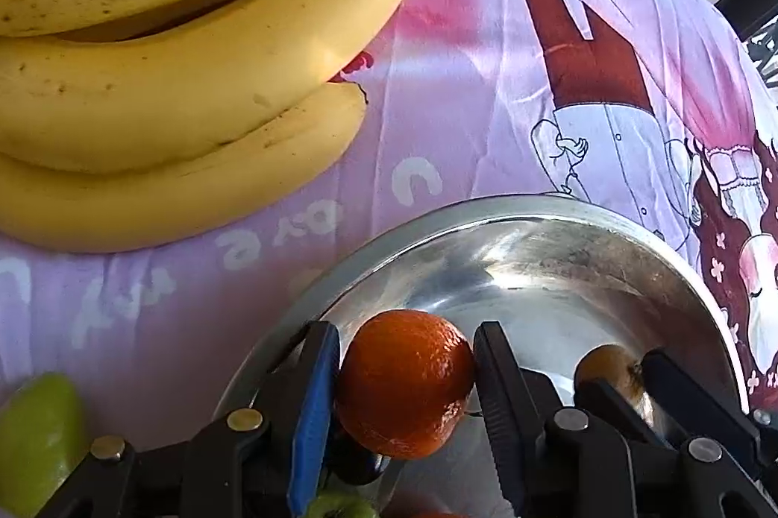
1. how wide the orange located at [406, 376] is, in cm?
It measures about 3.2 centimetres.
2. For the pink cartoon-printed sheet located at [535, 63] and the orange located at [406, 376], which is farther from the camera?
The pink cartoon-printed sheet is further.
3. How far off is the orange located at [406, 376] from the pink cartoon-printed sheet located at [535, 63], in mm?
My estimate is 175 millimetres.
